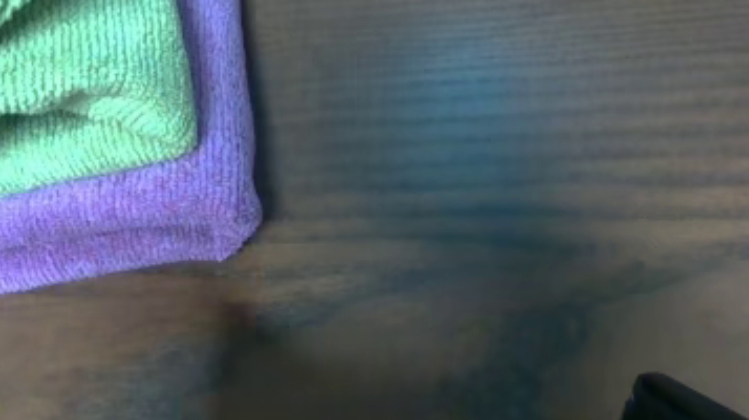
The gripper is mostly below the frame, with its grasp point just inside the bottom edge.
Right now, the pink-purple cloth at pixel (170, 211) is 8.4 cm from the gripper tips.
